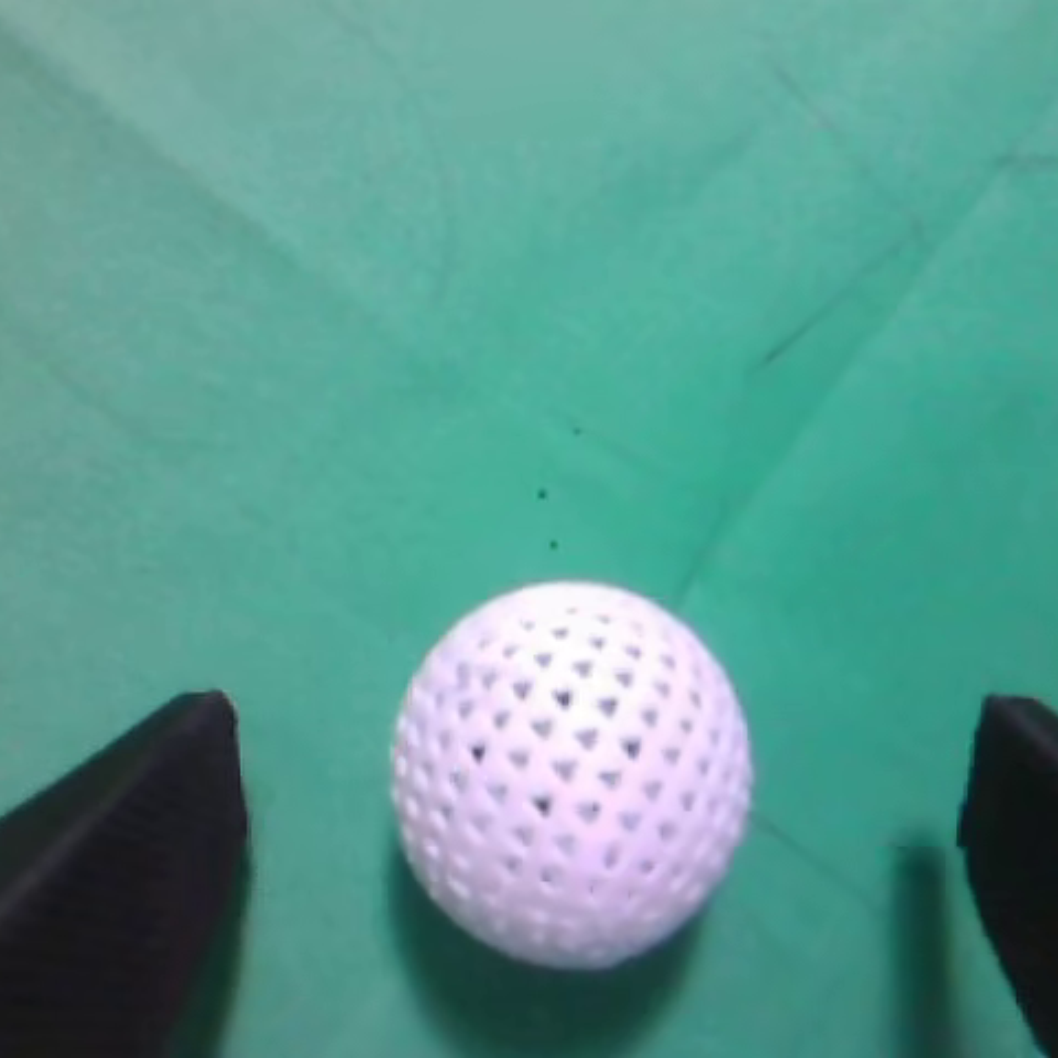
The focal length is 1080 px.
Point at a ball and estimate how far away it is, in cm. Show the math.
Pixel: (574, 774)
Endpoints: (438, 641), (702, 904)
Size in the image = √((702 - 438)² + (904 - 641)²) = 373 px
Actual size ≈ 3.9 cm
Depth = focal length · actual size / size in the image = 1080 · 3.9 / 373 = 11.3 cm
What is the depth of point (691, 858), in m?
0.109
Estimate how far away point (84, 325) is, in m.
0.146
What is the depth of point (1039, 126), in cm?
16.5
